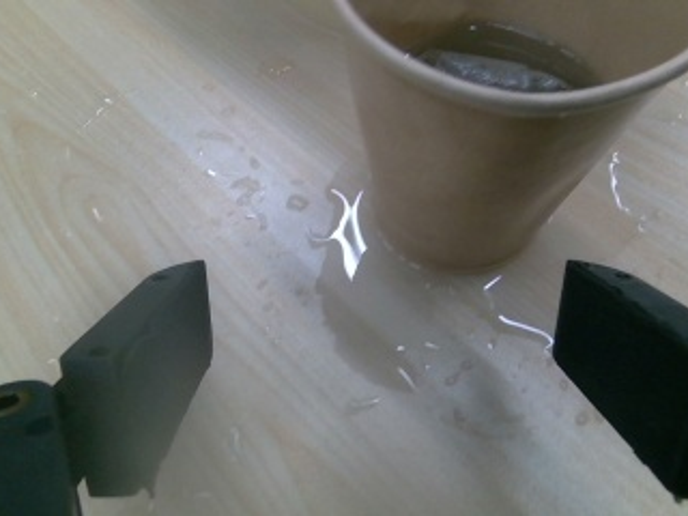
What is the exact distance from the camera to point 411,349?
5.22 inches

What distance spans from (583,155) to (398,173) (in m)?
0.037

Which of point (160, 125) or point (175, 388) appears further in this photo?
point (160, 125)

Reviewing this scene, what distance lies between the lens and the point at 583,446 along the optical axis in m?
0.122

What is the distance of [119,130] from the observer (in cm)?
17.6

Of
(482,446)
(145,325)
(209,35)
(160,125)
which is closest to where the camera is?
(145,325)

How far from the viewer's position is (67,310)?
0.474 feet

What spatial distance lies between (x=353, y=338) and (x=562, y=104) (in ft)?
0.286

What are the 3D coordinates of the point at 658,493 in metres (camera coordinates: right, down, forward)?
(0.079, 0.059, 0.117)

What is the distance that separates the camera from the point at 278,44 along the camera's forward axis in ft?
0.633

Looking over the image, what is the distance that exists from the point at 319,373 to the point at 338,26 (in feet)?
0.475

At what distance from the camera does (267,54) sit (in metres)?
0.190

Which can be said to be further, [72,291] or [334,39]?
[334,39]

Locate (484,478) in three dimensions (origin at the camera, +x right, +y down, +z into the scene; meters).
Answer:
(0.035, 0.055, 0.117)

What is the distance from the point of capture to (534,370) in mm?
131

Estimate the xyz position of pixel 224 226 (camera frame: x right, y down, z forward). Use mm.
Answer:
(-39, -10, 155)

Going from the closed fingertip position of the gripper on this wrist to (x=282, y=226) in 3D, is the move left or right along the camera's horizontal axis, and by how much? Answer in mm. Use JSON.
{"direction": "left", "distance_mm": 28}

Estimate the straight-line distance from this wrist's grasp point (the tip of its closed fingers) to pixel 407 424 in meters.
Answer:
0.040

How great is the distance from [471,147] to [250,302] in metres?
0.086

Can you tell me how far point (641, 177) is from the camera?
15.8 centimetres

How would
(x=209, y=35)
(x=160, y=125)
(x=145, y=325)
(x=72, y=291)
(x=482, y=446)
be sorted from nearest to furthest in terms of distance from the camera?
1. (x=145, y=325)
2. (x=482, y=446)
3. (x=72, y=291)
4. (x=160, y=125)
5. (x=209, y=35)

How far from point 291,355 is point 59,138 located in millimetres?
126

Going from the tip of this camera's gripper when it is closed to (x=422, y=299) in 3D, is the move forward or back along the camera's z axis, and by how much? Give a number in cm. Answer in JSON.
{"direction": "forward", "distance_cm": 2.8}

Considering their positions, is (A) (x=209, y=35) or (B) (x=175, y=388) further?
(A) (x=209, y=35)

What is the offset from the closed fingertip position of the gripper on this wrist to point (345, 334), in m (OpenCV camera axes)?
(-0.008, 0.016, 0.023)

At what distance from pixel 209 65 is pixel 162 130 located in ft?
0.118

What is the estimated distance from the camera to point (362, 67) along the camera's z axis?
8.4cm
